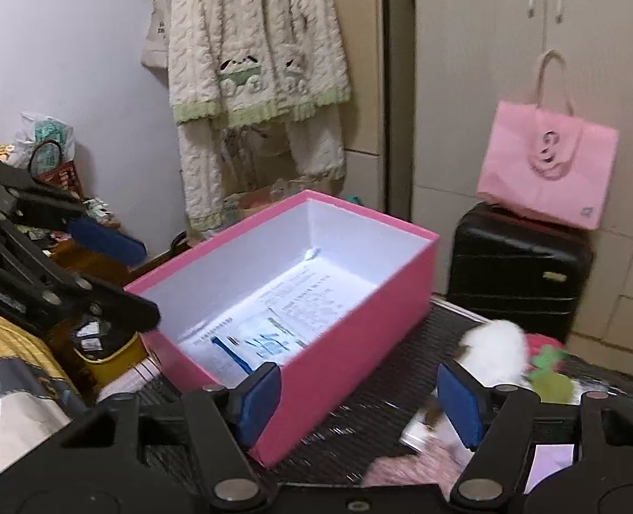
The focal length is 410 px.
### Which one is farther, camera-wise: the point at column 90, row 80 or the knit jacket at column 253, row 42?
the point at column 90, row 80

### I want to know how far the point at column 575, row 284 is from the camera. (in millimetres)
831 millimetres

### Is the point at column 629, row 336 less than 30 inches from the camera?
nope

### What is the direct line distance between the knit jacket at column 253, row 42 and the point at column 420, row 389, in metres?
0.973 metres

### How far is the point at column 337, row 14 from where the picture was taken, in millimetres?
1195 millimetres

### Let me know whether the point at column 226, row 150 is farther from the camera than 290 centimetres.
nope

